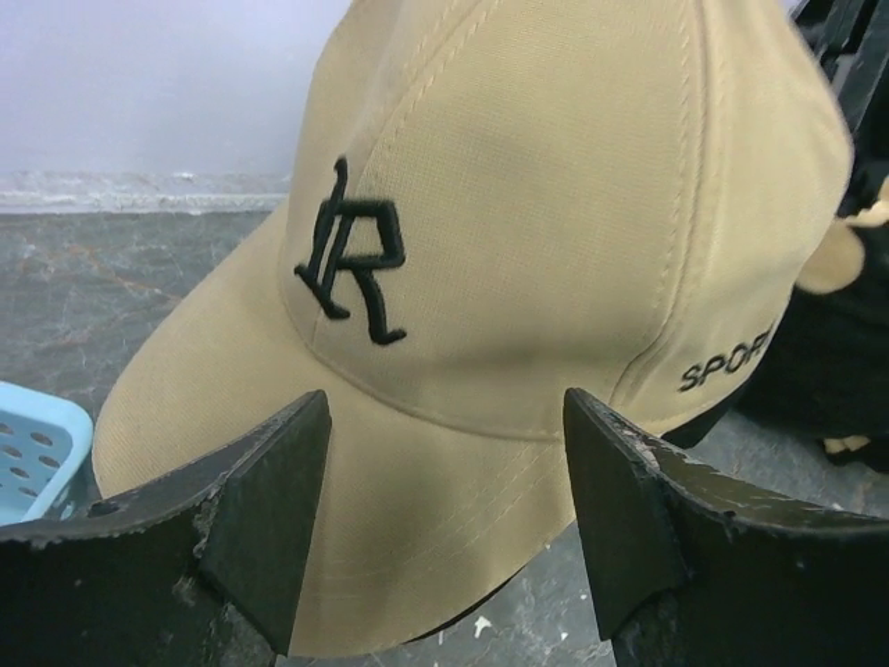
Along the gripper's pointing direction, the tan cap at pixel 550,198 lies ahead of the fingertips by 0.8 inches.
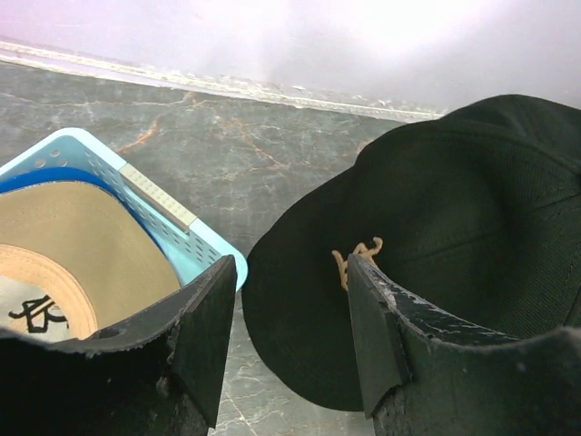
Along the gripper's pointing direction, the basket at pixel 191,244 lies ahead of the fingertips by 4.3 inches.
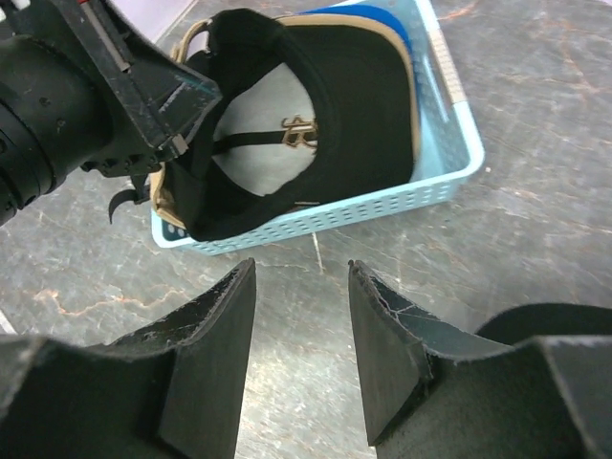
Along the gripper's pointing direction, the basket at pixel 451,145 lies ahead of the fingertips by 7.6 inches.
